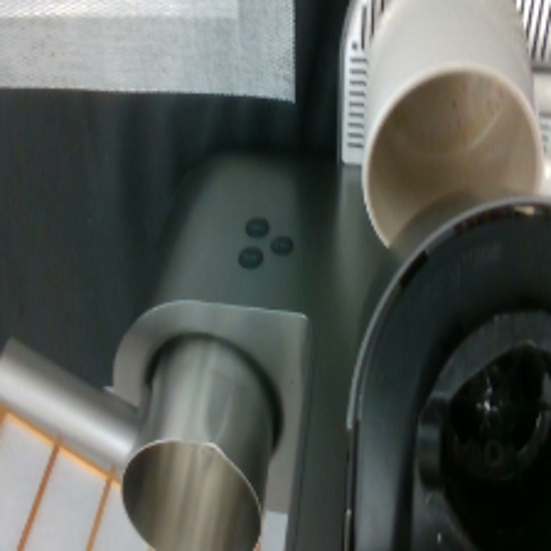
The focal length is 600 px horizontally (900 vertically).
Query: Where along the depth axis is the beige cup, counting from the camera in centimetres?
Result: ~40.0 centimetres
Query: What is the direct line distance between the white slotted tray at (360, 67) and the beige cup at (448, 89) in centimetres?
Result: ~5.9 centimetres
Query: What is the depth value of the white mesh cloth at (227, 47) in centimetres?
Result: ~44.8 centimetres
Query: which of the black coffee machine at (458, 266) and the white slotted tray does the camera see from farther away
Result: the white slotted tray
